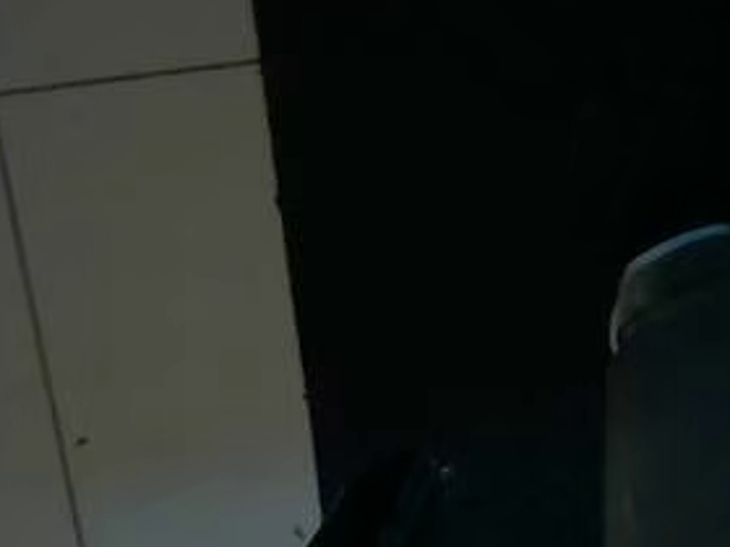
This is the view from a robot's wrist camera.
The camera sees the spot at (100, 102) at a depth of 598 millimetres.
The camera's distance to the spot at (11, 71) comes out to 616 millimetres.
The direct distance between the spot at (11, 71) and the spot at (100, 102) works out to 54 millimetres.
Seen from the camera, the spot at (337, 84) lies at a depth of 540 millimetres.
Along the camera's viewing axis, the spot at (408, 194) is 535 millimetres out.
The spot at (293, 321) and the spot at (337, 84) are 123 millimetres apart.
